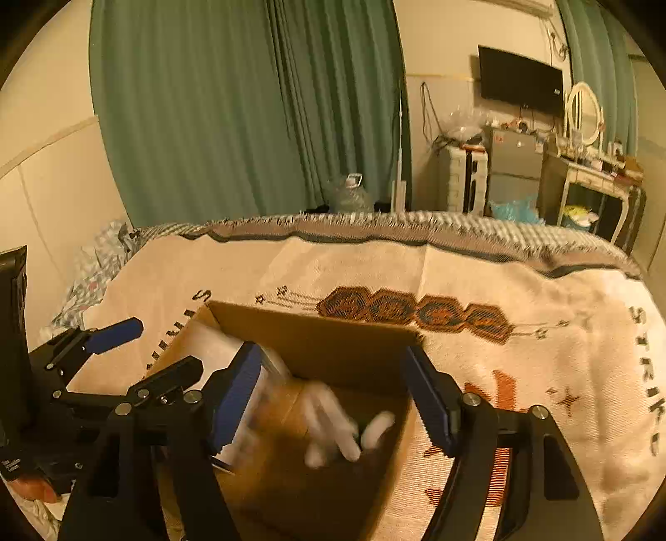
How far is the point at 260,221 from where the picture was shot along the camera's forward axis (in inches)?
21.85

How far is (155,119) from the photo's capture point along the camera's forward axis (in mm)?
709

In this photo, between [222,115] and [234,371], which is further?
[222,115]

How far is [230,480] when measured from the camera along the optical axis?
184mm

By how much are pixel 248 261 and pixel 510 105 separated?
2.012 m

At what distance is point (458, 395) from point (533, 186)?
1.818m

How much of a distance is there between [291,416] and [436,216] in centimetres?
43.2

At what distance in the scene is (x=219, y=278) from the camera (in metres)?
0.433

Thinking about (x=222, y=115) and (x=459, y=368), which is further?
(x=222, y=115)

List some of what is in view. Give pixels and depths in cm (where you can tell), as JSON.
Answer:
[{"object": "box", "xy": [333, 346], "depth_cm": 21.3}, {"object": "crumpled checked cloth", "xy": [95, 266]}, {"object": "tissue pack", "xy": [213, 354], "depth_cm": 22.7}, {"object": "white plush toy", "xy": [337, 424], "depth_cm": 22.4}]

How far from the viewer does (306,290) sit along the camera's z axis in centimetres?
38.3

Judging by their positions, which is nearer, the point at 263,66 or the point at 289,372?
the point at 289,372

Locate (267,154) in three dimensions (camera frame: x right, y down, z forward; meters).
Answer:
(-0.436, -0.835, 1.535)

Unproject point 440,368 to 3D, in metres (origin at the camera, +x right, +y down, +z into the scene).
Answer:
(0.113, 0.094, 0.243)

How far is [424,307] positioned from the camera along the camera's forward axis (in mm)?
312

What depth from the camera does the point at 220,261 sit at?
18.66 inches

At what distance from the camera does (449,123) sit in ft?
4.757

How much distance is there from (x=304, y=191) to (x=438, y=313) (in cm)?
203.1
